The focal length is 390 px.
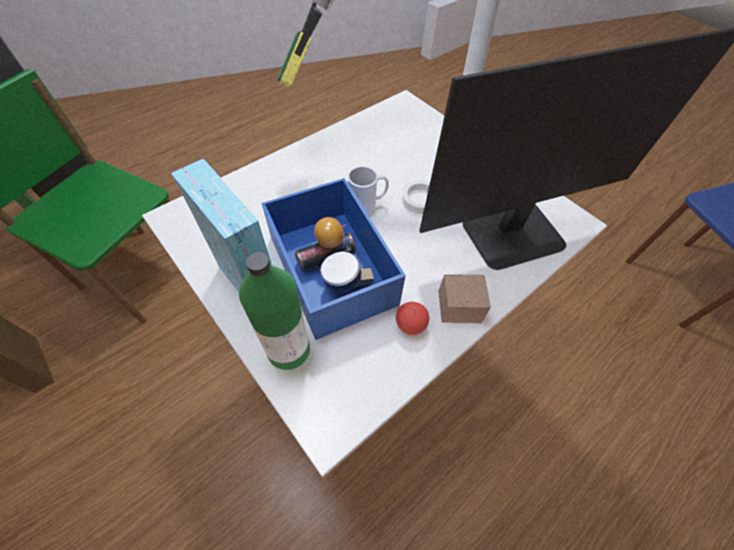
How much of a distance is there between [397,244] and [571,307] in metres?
1.292

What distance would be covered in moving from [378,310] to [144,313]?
55.26 inches

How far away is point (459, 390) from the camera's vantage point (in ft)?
5.321

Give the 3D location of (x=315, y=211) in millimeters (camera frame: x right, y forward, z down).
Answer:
(-125, 944, -154)

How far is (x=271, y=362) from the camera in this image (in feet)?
2.524

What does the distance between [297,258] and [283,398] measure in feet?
0.974

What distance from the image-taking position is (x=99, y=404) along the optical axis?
5.085 ft

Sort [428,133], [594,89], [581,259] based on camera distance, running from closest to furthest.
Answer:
[594,89] < [428,133] < [581,259]

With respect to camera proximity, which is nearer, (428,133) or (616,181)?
(616,181)

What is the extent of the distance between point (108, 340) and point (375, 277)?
4.673 ft

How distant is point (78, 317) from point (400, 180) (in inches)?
63.37

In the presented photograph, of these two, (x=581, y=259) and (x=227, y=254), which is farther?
(x=581, y=259)

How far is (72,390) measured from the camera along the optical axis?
1.578m

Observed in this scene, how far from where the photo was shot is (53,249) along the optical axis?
4.579 ft

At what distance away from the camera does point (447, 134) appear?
62.6 cm

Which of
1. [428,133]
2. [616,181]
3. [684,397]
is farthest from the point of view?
[684,397]

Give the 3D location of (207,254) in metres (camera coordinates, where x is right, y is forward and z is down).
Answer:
(-0.376, 0.923, -0.049)

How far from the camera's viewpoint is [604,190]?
7.564 feet

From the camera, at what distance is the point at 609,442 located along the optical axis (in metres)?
1.527

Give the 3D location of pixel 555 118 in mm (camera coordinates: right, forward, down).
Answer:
(329, 682, -273)

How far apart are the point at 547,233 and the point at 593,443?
40.63 inches

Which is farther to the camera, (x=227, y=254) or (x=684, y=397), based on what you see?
(x=684, y=397)

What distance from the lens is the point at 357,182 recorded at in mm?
981
